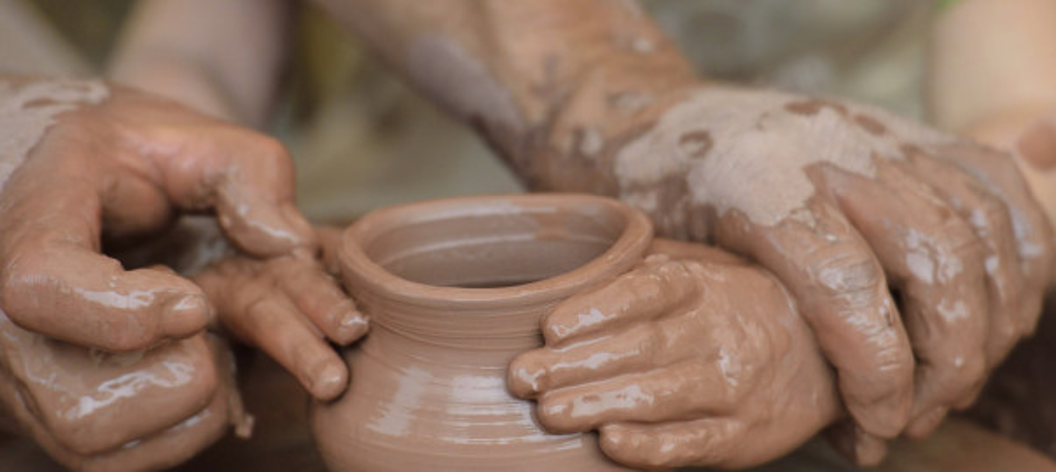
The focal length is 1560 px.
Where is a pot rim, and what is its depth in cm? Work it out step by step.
Location: (488, 296)
Opposite edges: (341, 261), (649, 240)
Span in pixels = sqrt((649 - 341)**2 + (261 - 240)**2) = 309 px
Real span ~ 10.0 cm
Depth = focal length * real span / span in pixels = 1560 * 10.0 / 309 = 50.5 cm
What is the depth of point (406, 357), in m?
0.504
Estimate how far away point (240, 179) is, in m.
0.572
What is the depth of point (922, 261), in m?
0.539
